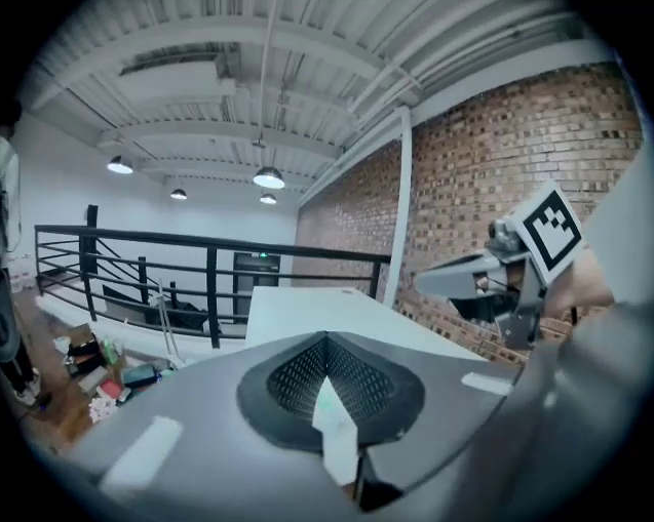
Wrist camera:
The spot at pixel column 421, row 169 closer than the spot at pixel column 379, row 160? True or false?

True

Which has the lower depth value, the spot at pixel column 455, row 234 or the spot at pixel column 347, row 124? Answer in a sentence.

The spot at pixel column 455, row 234 is in front.

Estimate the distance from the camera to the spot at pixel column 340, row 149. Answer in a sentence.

The camera is 9.2 ft from the spot at pixel column 340, row 149.

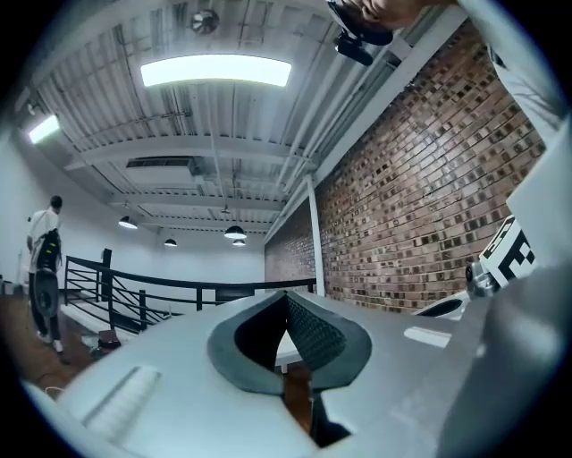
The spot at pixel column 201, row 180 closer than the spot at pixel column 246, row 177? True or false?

True

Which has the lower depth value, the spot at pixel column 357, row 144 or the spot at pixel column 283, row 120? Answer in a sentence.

The spot at pixel column 357, row 144 is in front.

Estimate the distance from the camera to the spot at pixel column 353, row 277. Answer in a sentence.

The camera is 4.2 ft from the spot at pixel column 353, row 277.

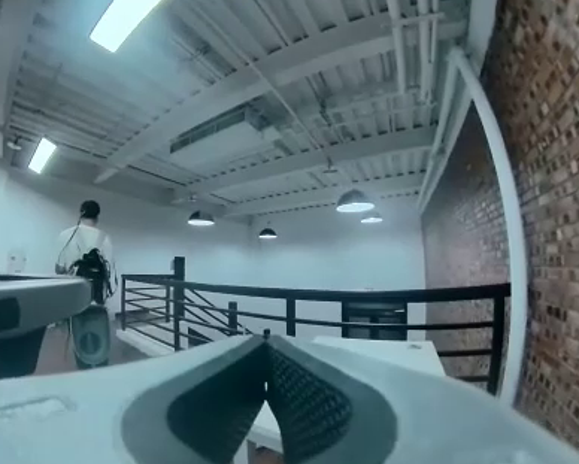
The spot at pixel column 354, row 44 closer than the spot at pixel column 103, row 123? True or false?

True

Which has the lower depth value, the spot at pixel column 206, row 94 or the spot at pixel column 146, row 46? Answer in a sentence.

The spot at pixel column 146, row 46 is in front.

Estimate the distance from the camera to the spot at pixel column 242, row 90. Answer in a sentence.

The camera is 5.9 ft from the spot at pixel column 242, row 90.

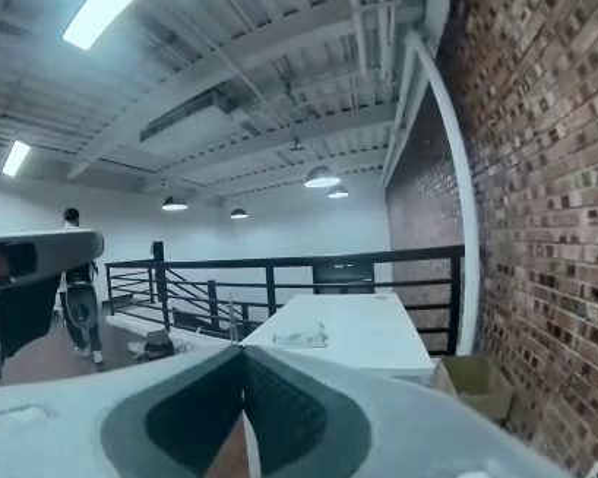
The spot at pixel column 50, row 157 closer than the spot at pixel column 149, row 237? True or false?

True

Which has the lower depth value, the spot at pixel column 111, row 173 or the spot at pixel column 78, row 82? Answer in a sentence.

The spot at pixel column 78, row 82 is in front.

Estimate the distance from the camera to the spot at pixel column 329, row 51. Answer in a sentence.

The camera is 6.5 ft from the spot at pixel column 329, row 51.

